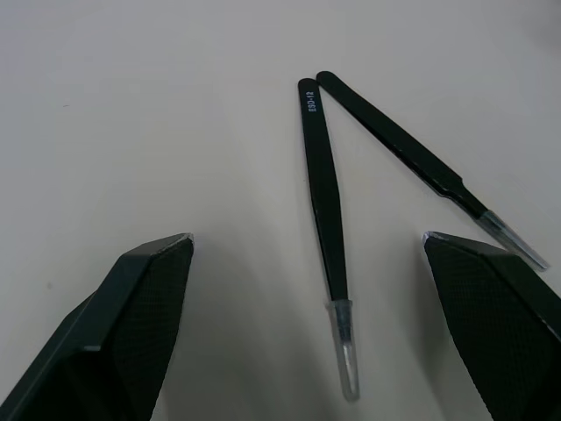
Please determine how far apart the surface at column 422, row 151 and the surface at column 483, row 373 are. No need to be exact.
It's about 7 cm.

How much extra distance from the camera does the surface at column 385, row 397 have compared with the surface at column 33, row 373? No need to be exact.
The surface at column 385, row 397 is 3 cm farther back.

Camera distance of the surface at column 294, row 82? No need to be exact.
Close to 14 cm.

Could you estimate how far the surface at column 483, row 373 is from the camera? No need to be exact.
7 cm or so.

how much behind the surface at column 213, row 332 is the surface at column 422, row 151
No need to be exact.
By about 3 cm.

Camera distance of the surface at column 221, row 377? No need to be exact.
9 cm.

